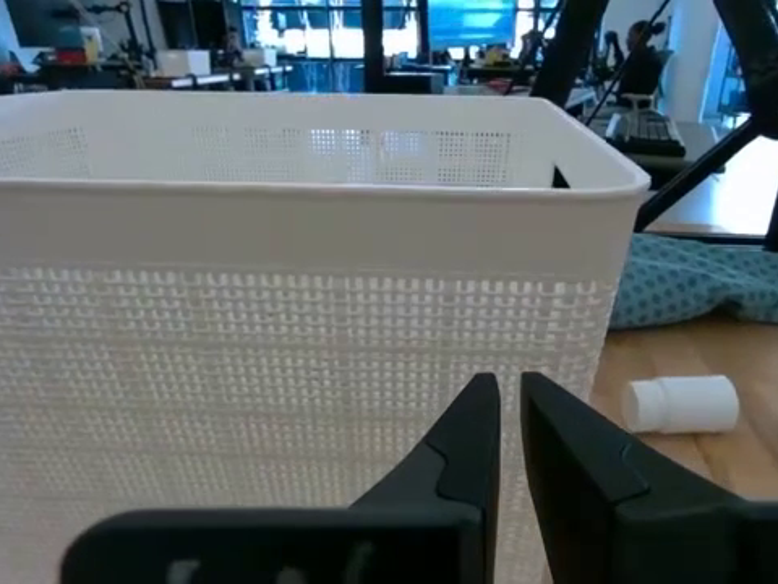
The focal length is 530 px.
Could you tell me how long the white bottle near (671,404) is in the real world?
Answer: around 7.7cm
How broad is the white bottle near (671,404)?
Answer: around 3.8cm
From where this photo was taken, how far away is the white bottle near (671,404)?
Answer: around 35.9cm
